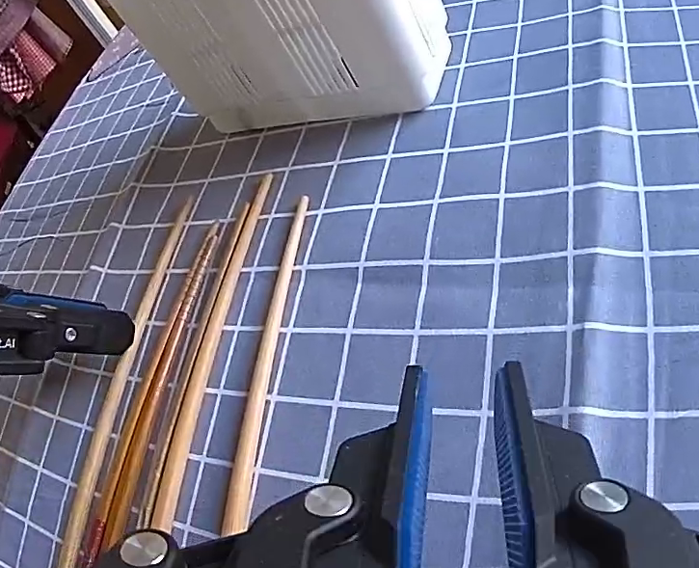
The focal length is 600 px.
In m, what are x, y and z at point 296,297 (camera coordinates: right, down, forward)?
(-0.021, 0.005, 0.231)

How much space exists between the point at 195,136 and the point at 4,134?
134.0 centimetres

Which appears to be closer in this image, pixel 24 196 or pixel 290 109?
pixel 290 109

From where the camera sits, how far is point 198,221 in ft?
0.936

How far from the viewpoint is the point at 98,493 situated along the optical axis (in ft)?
0.747

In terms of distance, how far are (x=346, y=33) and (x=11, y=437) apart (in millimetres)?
261

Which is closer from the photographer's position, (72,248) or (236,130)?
(236,130)

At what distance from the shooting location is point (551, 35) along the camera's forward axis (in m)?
0.244

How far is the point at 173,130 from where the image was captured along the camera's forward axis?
13.54 inches

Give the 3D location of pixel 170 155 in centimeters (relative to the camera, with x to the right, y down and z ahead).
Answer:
(-10.6, -7.2, 33.0)

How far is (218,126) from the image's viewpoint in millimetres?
310

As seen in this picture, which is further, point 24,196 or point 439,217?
point 24,196

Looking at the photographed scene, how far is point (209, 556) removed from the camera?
7.8cm

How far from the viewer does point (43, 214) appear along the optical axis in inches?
14.81

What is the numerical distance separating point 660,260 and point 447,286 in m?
0.073

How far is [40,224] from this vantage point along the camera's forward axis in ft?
1.215

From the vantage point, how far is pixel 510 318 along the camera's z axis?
7.30 inches

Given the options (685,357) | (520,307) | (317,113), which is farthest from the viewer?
(317,113)

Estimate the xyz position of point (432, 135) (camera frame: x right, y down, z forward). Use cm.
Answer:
(3.4, -6.3, 24.5)

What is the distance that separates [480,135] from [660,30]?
98mm

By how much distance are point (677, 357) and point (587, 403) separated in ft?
0.100

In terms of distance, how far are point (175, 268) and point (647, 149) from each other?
0.693 ft

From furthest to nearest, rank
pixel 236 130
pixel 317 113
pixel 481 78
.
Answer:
pixel 236 130
pixel 317 113
pixel 481 78
